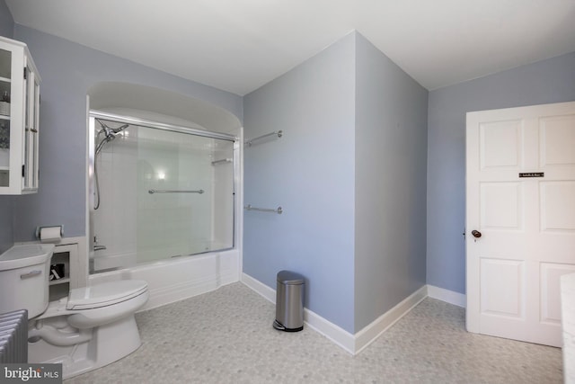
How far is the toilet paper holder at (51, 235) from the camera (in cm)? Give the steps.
Edge pixels: (37, 235), (63, 233)
True size: about 19.4 cm
Size in the image = sqrt((63 - 37)^2 + (235 - 233)^2) = 26 px
Focal length: about 240 px
Distance from the camera = focal length * true size / size in the image = 240 * 19.4 / 26 = 179.1 cm
